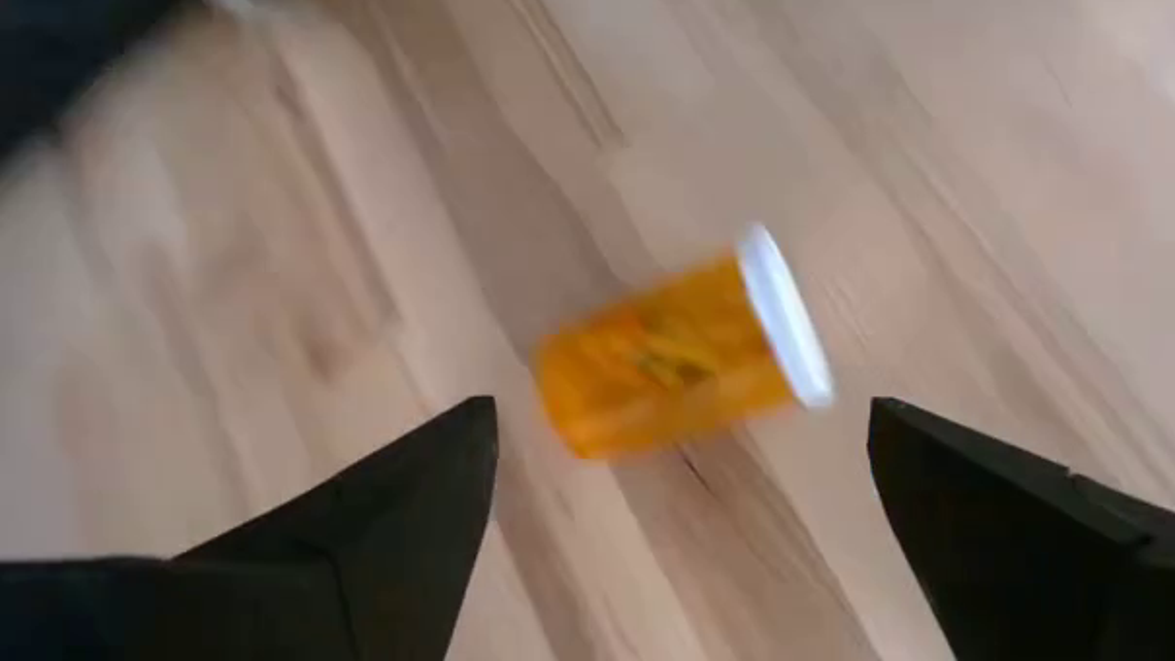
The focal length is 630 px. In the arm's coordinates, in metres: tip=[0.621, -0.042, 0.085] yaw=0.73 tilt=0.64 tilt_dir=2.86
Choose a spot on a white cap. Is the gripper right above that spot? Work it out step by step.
White cap: pixel (779, 304)
Where the gripper would land: (749, 421)
Gap right in the image ≈ 0.011 m
Gap up in the image ≈ 0.025 m
Image right, in the arm's axes = (cos(yaw), sin(yaw)) = (cos(0.73), sin(0.73)) = (0.745, 0.667)
Image up, in the arm's axes = (-sin(yaw), cos(yaw)) = (-0.667, 0.745)
Move = gap right * image right + gap up * image up = 0.011 * (0.745, 0.667) + 0.025 * (-0.667, 0.745) = (-0.008, 0.026) m
Target = tip + move = (0.621, -0.042) + (-0.008, 0.026) = (0.613, -0.016) m
Distance to move = sqrt((-0.008)^2 + 0.026^2) = 0.027 m
Lined up (within 0.02 m)? 0.027 >= 0.02, so no
